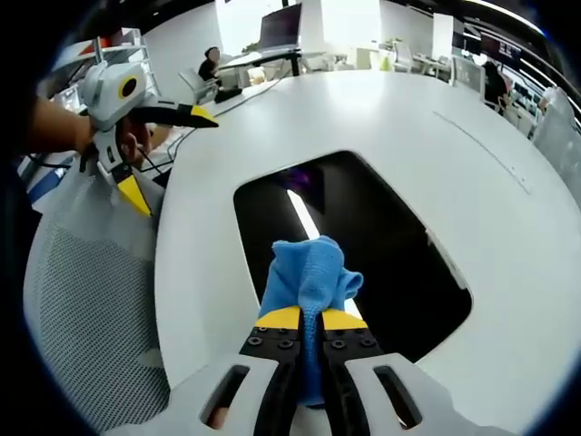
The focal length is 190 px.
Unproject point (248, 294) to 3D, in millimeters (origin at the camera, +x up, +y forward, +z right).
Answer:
(-59, 144, -45)

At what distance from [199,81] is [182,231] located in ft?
8.390

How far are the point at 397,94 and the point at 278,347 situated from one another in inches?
23.08

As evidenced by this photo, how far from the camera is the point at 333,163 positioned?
218 millimetres

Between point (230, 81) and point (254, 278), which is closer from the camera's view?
point (254, 278)

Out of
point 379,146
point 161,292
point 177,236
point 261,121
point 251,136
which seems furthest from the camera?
point 261,121

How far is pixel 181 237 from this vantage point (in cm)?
18.6

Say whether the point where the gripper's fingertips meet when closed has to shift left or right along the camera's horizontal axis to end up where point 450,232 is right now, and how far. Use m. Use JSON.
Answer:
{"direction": "right", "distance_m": 0.138}

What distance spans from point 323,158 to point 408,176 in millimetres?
107

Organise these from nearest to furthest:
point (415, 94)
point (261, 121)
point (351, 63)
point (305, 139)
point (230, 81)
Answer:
point (305, 139) < point (261, 121) < point (415, 94) < point (230, 81) < point (351, 63)

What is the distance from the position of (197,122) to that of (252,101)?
0.276 metres

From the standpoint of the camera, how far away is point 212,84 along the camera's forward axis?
1831 mm

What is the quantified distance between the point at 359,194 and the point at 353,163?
2.05 inches

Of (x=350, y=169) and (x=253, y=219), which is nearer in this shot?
(x=253, y=219)

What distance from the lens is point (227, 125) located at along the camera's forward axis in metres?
0.342

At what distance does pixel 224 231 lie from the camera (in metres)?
0.184

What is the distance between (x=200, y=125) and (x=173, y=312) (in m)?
0.239

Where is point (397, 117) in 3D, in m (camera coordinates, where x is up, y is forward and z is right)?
(0.202, 0.298, 0.180)

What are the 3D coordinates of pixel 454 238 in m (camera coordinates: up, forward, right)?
(-0.016, 0.149, 0.151)

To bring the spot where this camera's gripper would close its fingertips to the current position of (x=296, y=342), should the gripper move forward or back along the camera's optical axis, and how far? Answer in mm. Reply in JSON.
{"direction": "back", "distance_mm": 57}

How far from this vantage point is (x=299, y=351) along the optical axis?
0.215 ft

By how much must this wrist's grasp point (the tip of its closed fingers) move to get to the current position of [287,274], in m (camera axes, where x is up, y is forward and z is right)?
(0.020, 0.001, -0.022)

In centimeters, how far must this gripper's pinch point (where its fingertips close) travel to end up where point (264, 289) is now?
4.4

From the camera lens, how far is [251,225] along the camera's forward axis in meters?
0.179

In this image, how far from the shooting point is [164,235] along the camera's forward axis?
0.625ft

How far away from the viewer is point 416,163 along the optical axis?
21.6 cm
